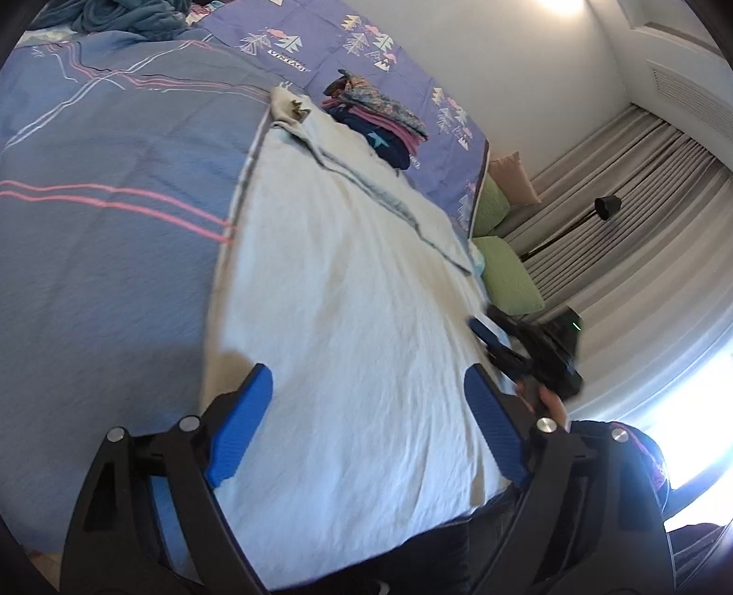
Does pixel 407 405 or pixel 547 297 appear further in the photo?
pixel 547 297

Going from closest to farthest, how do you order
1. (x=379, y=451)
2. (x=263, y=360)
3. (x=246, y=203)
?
(x=263, y=360), (x=379, y=451), (x=246, y=203)

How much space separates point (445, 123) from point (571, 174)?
100.3cm

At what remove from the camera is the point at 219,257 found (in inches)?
5.28

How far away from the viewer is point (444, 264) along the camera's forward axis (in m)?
0.439

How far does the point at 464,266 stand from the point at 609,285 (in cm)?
123.2

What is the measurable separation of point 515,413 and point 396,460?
0.096m

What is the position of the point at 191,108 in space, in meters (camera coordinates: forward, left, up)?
(0.207, 0.182, 0.195)

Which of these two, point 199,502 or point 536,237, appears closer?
point 199,502

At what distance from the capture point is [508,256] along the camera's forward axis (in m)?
1.419

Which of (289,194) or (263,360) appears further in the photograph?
(289,194)

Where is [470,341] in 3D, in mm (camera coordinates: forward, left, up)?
(326, -125, -54)

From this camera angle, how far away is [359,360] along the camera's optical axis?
0.171m

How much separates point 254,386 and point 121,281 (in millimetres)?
75

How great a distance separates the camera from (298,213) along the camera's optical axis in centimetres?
20.7

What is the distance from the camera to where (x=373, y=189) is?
0.365m

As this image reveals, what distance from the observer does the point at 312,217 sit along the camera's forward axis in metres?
0.218

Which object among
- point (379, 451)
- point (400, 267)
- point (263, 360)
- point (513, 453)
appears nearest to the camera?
point (513, 453)

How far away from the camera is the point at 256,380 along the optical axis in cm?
9.8

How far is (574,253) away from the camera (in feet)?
4.200

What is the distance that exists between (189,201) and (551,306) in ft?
5.387

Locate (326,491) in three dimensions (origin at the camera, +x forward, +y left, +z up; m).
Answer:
(0.109, 0.018, -0.089)

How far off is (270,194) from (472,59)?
65.05 inches
